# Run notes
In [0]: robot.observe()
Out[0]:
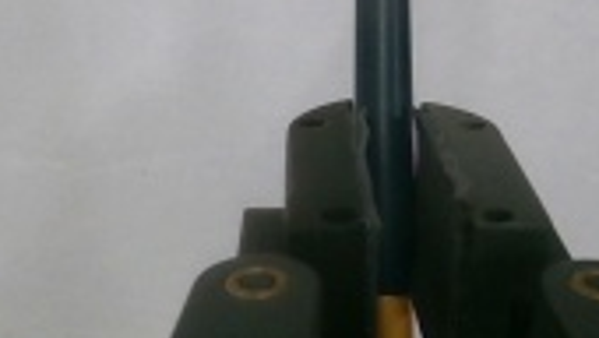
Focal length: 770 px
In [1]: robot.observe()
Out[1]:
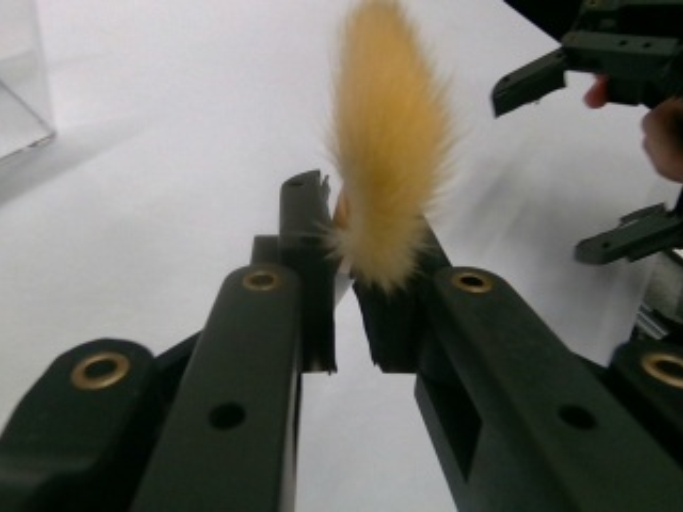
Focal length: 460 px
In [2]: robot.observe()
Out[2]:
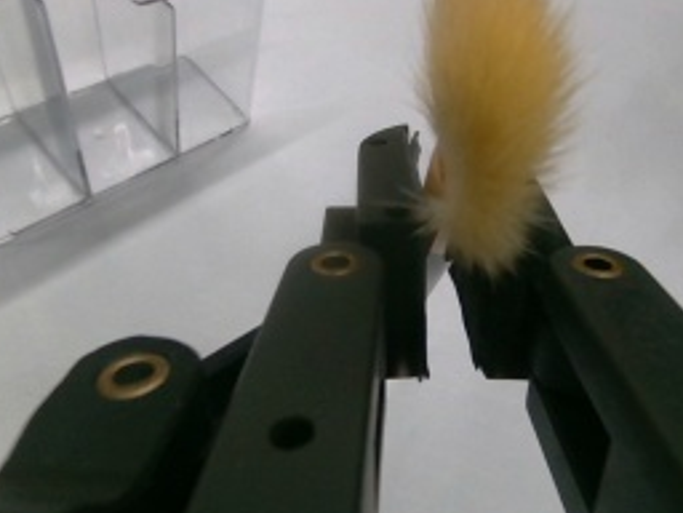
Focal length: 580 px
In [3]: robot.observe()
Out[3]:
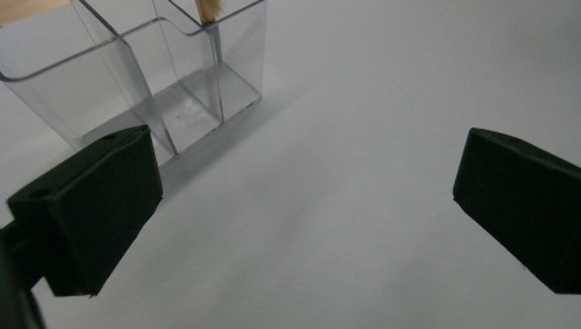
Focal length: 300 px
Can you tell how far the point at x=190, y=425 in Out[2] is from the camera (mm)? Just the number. 64
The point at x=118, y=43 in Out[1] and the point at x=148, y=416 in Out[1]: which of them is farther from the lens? point at x=118, y=43 in Out[1]
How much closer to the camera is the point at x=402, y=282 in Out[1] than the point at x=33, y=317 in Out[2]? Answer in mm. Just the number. 131
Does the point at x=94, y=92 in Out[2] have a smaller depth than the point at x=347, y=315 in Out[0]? Nope
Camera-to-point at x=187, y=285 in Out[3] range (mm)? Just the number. 170
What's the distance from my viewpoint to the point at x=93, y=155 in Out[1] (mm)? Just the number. 227
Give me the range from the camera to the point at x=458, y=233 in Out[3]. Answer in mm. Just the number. 202
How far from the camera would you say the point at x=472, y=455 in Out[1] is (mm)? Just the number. 73
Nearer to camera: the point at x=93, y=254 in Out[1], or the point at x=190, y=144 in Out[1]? point at x=93, y=254 in Out[1]
